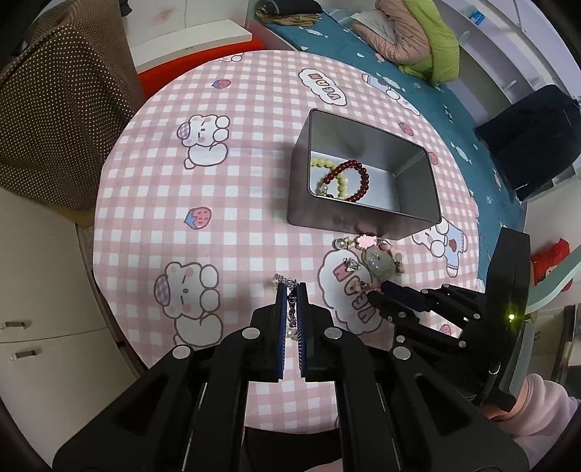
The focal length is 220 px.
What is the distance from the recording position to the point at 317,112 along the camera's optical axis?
18.5 centimetres

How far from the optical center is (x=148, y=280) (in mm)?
171

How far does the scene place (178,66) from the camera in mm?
695

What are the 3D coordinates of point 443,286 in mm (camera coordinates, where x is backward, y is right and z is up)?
(-183, 154, -54)

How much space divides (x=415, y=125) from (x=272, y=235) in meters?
0.335

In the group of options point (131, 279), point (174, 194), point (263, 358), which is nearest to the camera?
point (263, 358)

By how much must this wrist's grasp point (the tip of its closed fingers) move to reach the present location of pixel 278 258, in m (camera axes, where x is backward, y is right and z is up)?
(-0.076, -0.011, 0.012)

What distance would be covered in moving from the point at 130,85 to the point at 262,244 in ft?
2.654

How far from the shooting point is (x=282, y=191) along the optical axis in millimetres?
226

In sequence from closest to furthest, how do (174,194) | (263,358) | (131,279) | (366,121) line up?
(263,358)
(131,279)
(174,194)
(366,121)

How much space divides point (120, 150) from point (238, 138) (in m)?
0.149

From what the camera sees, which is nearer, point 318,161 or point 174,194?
point 174,194

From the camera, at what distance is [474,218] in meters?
0.303

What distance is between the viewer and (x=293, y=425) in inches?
6.37

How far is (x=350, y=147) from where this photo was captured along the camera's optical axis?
23.2cm

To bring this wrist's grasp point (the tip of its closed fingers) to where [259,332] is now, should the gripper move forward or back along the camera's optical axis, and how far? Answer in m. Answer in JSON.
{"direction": "back", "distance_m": 0.053}

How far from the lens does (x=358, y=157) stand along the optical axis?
0.249 metres

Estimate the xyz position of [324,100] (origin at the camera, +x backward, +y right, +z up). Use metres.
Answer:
(-0.281, 0.048, 0.193)

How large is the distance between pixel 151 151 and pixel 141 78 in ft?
2.901

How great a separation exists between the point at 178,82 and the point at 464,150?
1260 mm

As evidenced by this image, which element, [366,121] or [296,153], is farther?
[366,121]

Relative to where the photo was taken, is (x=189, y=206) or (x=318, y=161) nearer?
(x=189, y=206)

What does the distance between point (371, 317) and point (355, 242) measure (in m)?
0.082

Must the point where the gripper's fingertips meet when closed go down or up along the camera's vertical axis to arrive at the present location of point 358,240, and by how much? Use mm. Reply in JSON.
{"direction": "up", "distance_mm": 28}

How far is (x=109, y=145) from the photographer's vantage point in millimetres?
431

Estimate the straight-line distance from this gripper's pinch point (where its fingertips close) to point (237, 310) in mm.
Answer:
79

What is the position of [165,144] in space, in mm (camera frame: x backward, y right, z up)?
(-209, -142, 101)
